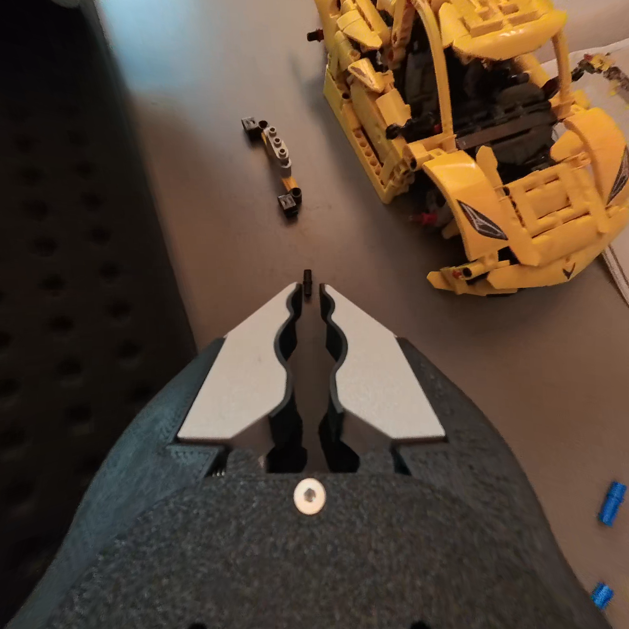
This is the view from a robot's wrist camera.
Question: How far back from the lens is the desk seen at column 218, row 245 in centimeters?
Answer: 16.4 centimetres.

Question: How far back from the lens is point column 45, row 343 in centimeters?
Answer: 12.0 centimetres.

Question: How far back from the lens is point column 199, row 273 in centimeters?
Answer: 15.9 centimetres.

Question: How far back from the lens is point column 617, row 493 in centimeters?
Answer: 14.5 centimetres.

